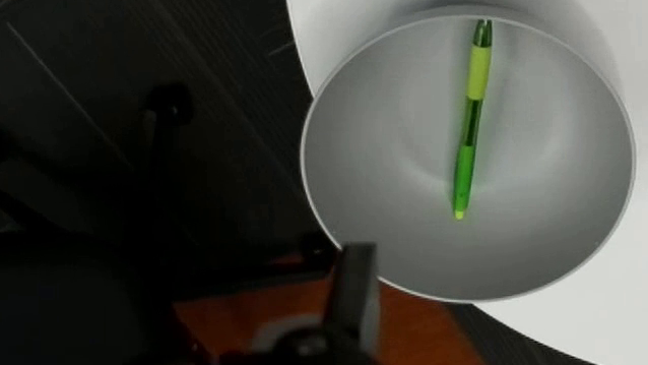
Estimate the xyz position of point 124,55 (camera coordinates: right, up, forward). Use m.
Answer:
(-0.322, 0.209, 1.292)

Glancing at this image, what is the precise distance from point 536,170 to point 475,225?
0.053 m

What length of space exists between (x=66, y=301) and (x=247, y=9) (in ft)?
1.681

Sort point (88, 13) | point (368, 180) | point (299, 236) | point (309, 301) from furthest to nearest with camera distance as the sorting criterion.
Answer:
point (309, 301)
point (299, 236)
point (88, 13)
point (368, 180)

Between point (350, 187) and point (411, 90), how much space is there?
6.8cm

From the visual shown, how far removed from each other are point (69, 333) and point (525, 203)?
756 mm

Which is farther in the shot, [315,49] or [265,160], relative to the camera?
[265,160]

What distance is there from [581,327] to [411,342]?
1.058m

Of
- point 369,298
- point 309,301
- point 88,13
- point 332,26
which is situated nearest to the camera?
point 369,298

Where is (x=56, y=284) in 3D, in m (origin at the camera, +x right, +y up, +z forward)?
(-0.328, -0.127, 0.993)

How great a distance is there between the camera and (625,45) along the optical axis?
40.2 cm

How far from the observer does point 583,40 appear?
405 mm

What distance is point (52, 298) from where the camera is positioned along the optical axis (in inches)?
39.48

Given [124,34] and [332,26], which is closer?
[332,26]

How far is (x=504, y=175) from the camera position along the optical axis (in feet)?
1.508

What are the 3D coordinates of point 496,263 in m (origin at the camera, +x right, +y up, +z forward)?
(0.106, -0.050, 0.451)

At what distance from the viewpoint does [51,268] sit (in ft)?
3.218

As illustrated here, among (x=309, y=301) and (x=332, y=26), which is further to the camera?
(x=309, y=301)

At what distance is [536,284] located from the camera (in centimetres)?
42.7

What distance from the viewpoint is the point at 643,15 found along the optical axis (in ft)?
1.281

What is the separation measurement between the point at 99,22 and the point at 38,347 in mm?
523

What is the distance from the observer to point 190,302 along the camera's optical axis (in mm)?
1622

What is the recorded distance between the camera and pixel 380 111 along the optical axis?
1.450ft
